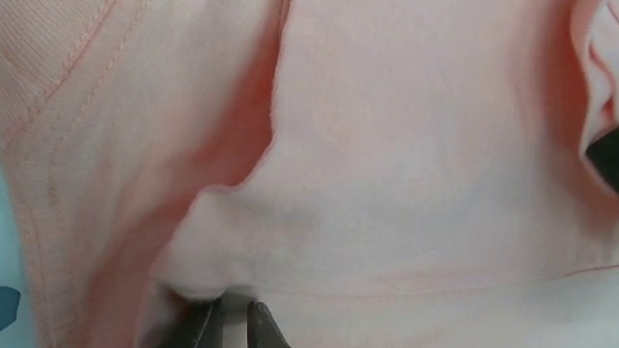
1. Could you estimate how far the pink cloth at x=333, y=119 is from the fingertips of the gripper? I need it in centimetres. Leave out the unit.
6.3
